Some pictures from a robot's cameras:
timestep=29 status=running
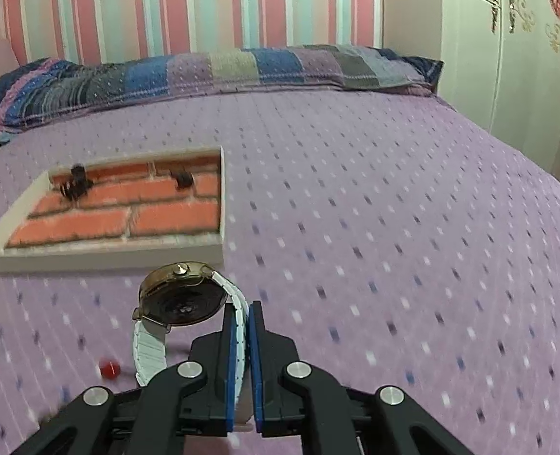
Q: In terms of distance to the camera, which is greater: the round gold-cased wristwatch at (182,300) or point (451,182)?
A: point (451,182)
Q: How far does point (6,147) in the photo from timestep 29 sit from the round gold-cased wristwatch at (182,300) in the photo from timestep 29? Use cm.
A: 111.5
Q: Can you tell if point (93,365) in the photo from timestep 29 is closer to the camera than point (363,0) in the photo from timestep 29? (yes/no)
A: yes
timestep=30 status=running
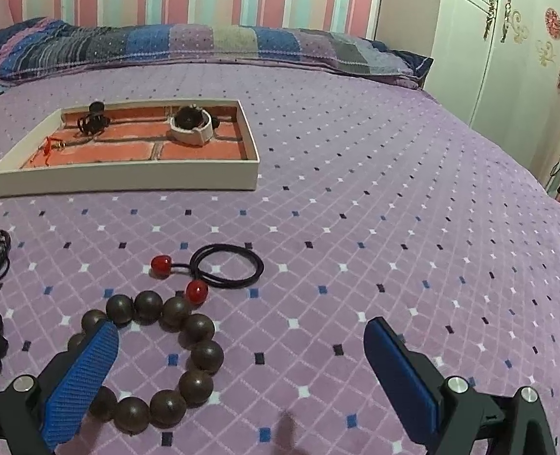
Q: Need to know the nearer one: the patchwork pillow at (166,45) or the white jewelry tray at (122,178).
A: white jewelry tray
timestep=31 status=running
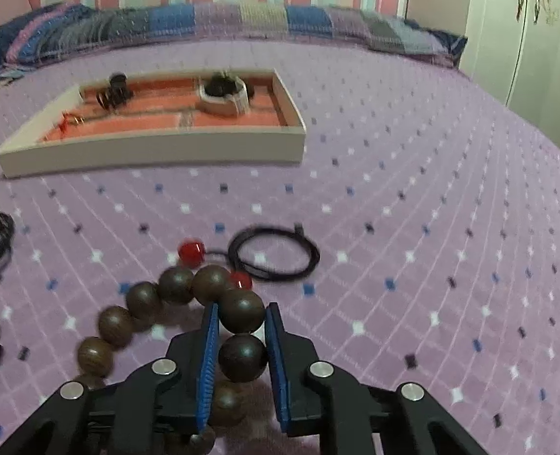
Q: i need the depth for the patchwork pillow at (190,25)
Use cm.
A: 84.1
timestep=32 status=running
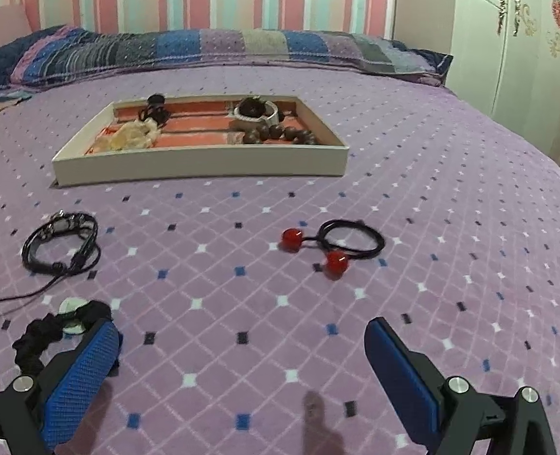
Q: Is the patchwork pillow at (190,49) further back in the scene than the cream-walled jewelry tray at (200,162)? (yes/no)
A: yes
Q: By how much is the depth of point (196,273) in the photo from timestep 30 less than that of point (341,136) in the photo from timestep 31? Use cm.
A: 12.6
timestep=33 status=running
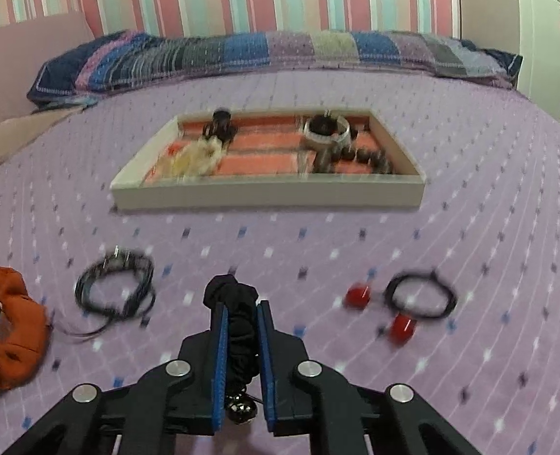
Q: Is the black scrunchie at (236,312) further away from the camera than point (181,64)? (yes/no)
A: no
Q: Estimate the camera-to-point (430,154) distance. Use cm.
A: 39.6
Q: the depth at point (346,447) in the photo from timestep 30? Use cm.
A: 13.5
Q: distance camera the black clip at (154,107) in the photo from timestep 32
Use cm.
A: 40.7
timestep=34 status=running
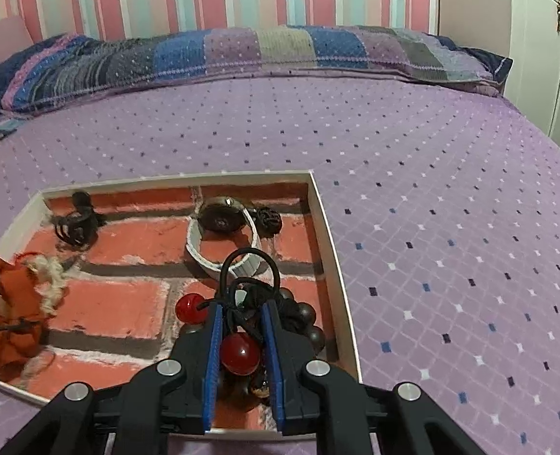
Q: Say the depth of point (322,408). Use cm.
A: 6.3
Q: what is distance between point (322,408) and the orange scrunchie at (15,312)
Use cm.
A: 21.3
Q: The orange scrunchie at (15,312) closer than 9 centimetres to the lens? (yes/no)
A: no
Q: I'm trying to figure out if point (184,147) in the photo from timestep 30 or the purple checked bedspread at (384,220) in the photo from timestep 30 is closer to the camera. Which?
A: purple checked bedspread at (384,220) in the photo from timestep 30
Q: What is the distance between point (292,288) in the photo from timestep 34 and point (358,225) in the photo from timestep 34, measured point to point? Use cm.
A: 10.5
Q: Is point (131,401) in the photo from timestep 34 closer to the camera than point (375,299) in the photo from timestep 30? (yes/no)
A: yes
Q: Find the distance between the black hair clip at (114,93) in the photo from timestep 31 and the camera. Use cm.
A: 35.1
